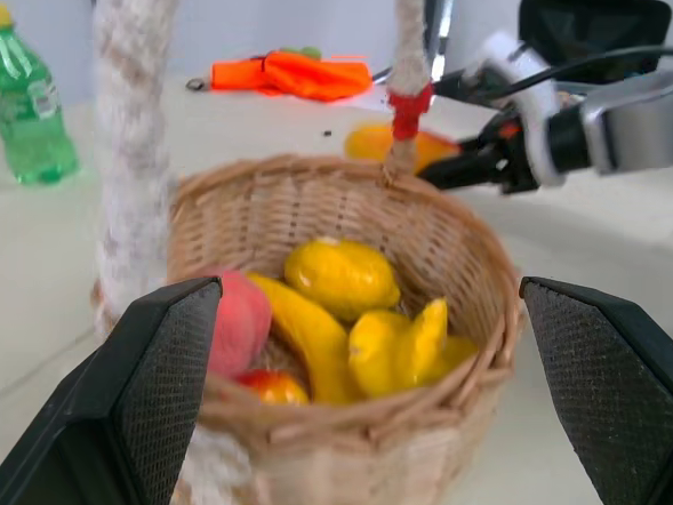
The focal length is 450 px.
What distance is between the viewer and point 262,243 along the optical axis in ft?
1.02

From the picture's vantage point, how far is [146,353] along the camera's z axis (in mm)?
67

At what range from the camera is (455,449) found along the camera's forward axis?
18.0cm

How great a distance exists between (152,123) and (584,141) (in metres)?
0.28

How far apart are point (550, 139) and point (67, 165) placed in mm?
461

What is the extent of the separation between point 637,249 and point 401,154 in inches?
10.57

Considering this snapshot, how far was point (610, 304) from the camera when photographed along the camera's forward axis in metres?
0.08

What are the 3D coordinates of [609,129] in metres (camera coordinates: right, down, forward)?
(0.173, -0.078, 0.287)

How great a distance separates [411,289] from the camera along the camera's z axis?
0.989ft

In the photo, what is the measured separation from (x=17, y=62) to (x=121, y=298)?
409 millimetres

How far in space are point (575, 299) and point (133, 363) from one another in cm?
7.5

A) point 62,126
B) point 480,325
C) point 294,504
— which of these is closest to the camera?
point 294,504

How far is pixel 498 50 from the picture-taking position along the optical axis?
31.5cm

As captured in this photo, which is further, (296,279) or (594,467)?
(296,279)

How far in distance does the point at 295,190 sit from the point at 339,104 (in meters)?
0.45

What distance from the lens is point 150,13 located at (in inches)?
3.73

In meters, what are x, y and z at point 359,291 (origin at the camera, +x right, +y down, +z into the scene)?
(0.014, 0.024, 0.277)

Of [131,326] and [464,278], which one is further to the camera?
[464,278]

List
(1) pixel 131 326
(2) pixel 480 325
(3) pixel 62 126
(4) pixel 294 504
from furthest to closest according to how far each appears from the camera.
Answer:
1. (3) pixel 62 126
2. (2) pixel 480 325
3. (4) pixel 294 504
4. (1) pixel 131 326

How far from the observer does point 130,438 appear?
61 mm

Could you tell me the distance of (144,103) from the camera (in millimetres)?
101

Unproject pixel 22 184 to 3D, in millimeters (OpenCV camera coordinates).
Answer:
(-323, -70, 459)

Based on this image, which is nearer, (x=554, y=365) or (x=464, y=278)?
(x=554, y=365)
